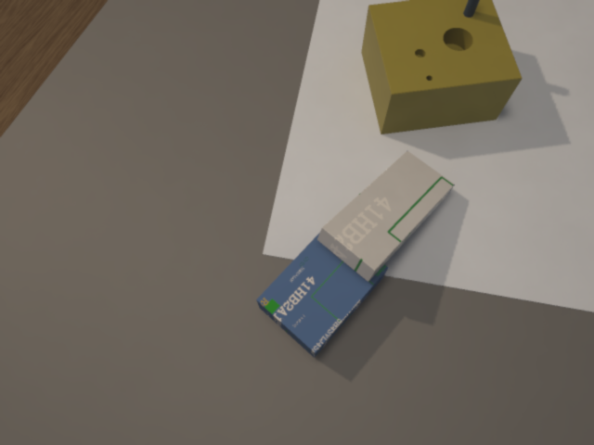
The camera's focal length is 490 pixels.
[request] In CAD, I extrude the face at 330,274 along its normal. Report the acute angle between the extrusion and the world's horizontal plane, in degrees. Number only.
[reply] 90
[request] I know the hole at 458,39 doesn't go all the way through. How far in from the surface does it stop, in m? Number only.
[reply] 0.02
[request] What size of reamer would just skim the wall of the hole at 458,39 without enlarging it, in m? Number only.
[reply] 0.02
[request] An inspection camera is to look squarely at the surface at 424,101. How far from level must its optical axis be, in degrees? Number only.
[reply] 0
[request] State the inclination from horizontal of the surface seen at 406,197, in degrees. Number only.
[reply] 17
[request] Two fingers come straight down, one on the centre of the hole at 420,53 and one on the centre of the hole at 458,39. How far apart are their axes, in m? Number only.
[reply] 0.03
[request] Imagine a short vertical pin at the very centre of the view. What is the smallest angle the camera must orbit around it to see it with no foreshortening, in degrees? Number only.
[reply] 68
